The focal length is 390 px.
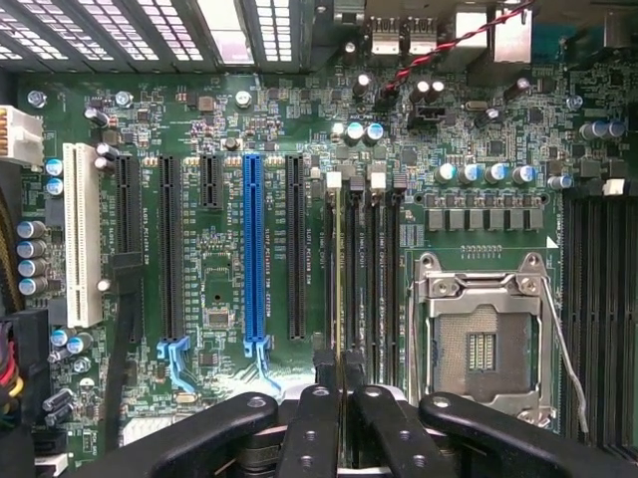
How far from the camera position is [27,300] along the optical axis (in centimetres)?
19.1

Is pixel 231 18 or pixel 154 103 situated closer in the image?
pixel 231 18

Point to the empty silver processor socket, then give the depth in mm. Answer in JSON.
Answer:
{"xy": [481, 343], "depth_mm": 201}

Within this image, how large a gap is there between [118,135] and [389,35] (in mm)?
139

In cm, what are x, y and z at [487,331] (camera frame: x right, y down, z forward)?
(8.7, 4.5, 20.1)

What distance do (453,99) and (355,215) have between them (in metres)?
0.08

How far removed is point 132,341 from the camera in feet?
0.62

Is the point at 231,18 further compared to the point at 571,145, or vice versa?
the point at 571,145

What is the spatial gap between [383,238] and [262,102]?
0.299 ft

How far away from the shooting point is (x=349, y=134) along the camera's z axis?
0.625 feet

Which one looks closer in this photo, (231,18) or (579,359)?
(231,18)

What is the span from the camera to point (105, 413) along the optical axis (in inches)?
7.59

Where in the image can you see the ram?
[338,268]

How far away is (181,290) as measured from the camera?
196mm

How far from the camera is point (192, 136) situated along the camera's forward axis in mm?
194

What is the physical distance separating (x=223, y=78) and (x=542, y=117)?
6.47 inches

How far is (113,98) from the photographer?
0.19 meters

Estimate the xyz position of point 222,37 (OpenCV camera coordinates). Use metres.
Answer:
(-0.039, -0.085, 0.161)

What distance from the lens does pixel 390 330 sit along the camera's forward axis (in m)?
0.20
